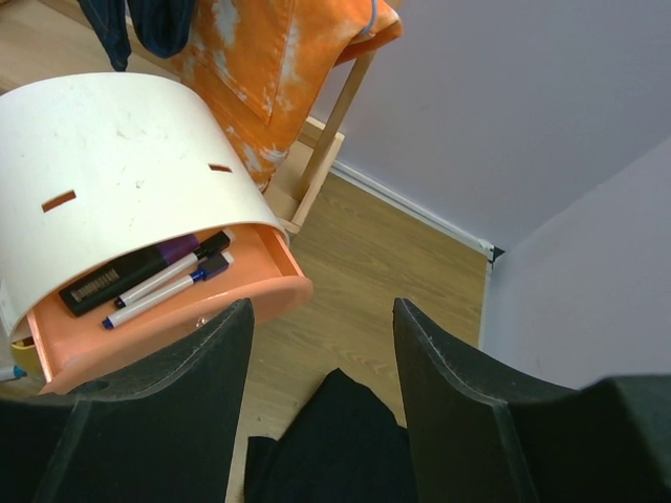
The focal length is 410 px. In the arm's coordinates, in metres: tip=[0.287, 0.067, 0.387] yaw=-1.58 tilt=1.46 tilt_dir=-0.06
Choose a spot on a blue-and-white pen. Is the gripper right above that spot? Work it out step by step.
Blue-and-white pen: pixel (217, 262)
Where the gripper would land: (207, 449)
Offset right in the picture ≈ -0.031 m (as if seen from straight overhead; perspective puts the point's pixel right of the landing spot)
Offset up in the picture ≈ 0.118 m
Picture right, in the arm's axes = (cos(yaw), sin(yaw)) = (cos(-1.58), sin(-1.58)) = (-0.009, -1.000)
Picture up, in the arm's axes = (-sin(yaw), cos(yaw)) = (1.000, -0.009)
Move = offset right × picture right + offset up × picture up = -0.031 × (-0.009, -1.000) + 0.118 × (1.000, -0.009) = (0.118, 0.030) m
New position = tip + move = (0.287, 0.067) + (0.118, 0.030) = (0.405, 0.097) m
Distance to move = √(0.118² + 0.030²) = 0.122 m
Lined up (within 0.02 m)? 0.122 ≥ 0.02, so no
